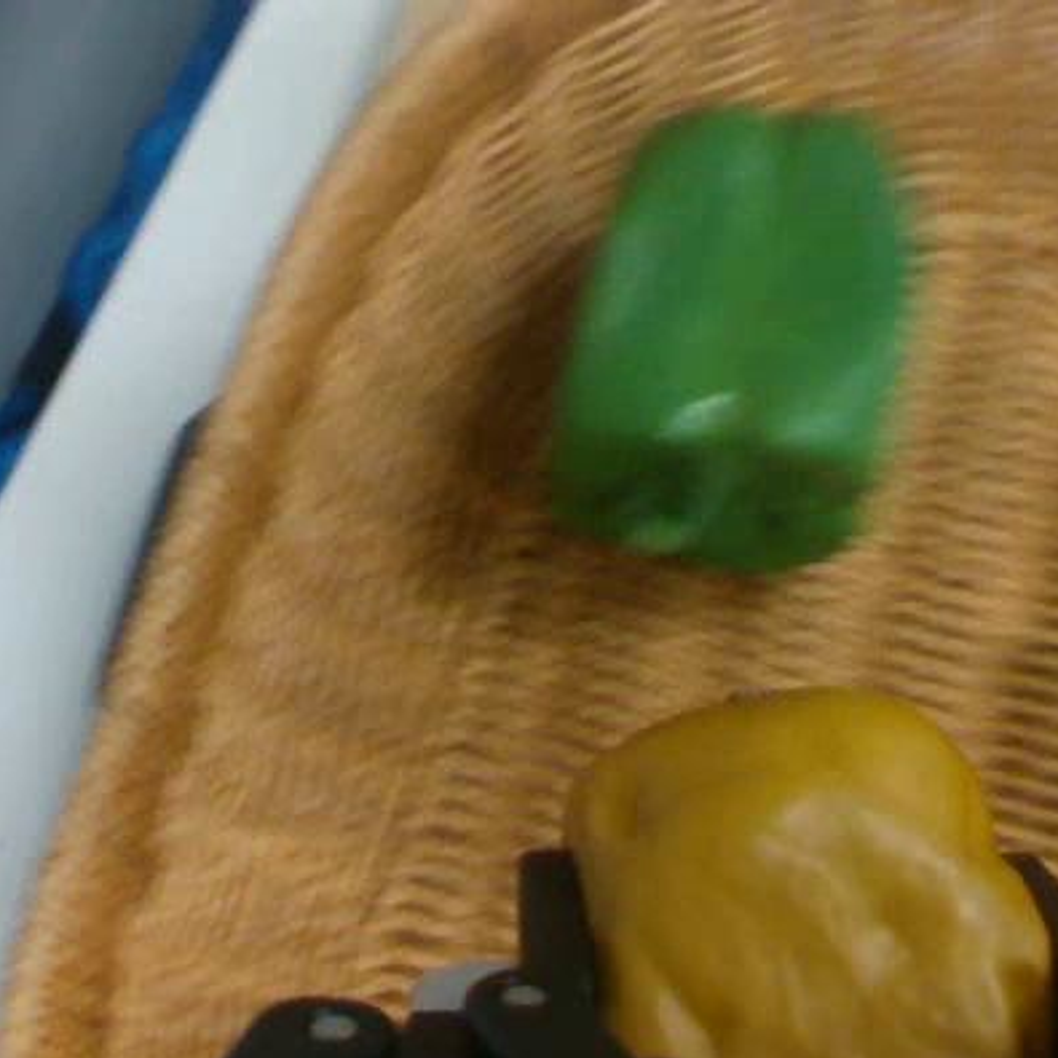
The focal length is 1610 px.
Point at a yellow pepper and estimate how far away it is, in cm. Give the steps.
Pixel: (818, 925)
Endpoints: (601, 951), (1045, 928)
Size in pixels = sqrt((1045 - 601)^2 + (951 - 928)^2) = 445 px
Real size ≈ 4.2 cm
Distance from the camera = focal length * real size / size in pixels = 1610 * 4.2 / 445 = 15.2 cm
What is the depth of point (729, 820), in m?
0.159
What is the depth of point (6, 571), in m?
0.375
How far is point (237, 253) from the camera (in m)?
0.388
